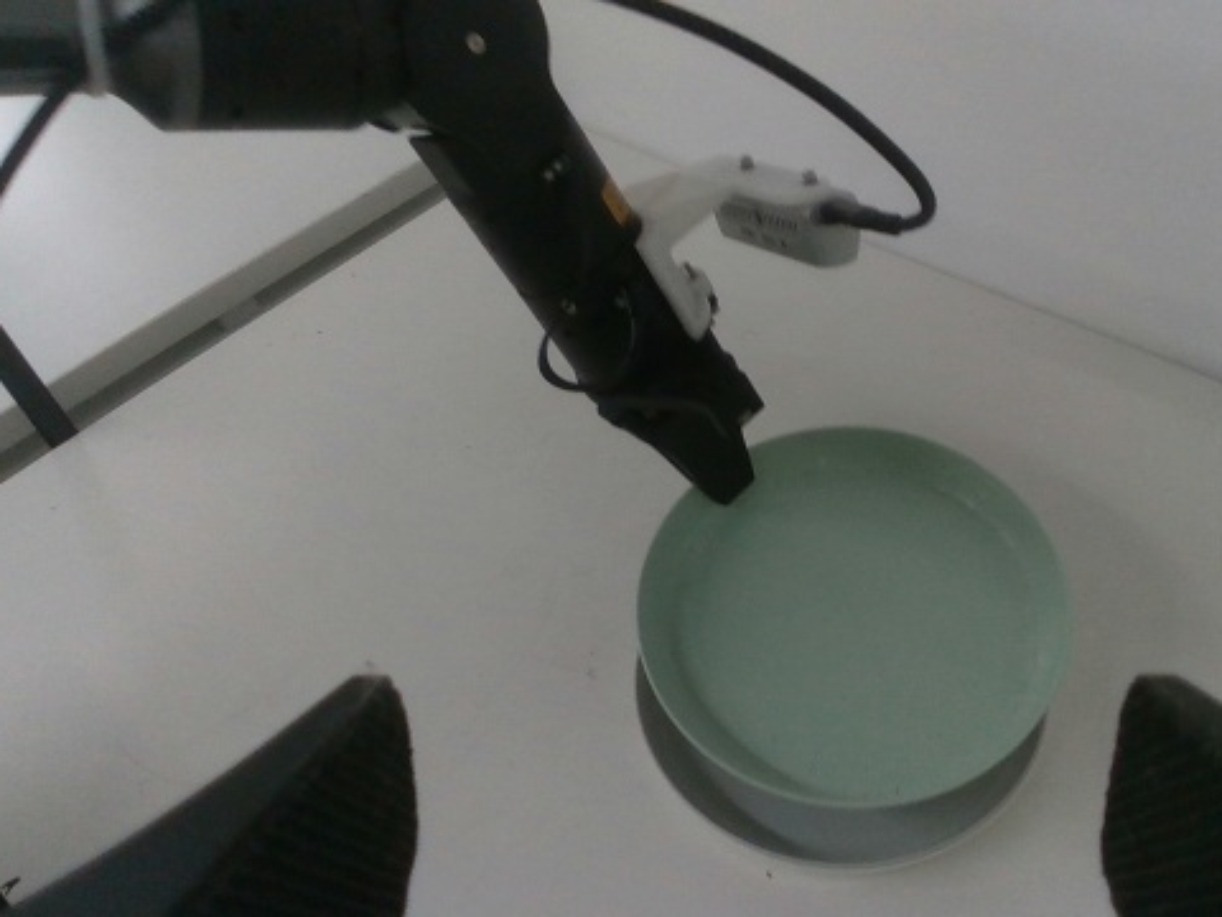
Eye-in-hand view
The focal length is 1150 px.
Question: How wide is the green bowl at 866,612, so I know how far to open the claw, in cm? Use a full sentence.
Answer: The green bowl at 866,612 has a width of 18.1 cm.

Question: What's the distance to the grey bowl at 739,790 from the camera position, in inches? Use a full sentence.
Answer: From the lens, the grey bowl at 739,790 is about 19.6 in away.

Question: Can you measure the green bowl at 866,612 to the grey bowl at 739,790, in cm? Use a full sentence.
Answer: The green bowl at 866,612 and the grey bowl at 739,790 are 9.5 cm apart.

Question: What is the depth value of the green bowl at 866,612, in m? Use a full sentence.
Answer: In camera coordinates, the green bowl at 866,612 has a depth of 0.510 m.

